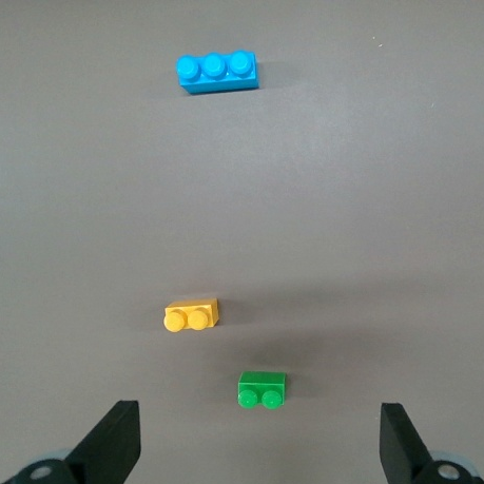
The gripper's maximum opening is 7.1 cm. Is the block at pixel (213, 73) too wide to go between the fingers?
No
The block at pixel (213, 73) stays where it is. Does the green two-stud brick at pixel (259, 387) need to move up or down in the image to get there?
Up
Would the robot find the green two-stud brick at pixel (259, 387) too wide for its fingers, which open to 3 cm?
Yes
